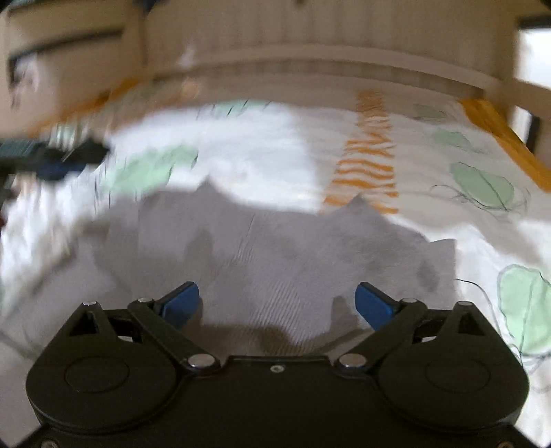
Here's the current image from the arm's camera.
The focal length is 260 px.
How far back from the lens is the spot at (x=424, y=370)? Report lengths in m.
The distance from the camera to the spot at (x=424, y=370) is 0.047 m.
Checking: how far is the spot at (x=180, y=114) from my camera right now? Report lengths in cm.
Measured from the camera, the spot at (x=180, y=114) is 78.6 cm away.
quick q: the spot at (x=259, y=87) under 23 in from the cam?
No
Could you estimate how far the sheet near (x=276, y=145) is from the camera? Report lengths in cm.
From the lens, the sheet near (x=276, y=145) is about 50.0 cm away.
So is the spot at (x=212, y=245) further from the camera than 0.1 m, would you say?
Yes
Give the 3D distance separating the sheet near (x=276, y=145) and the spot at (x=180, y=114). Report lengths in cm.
The 3D distance between the sheet near (x=276, y=145) and the spot at (x=180, y=114) comes to 49.3 cm.
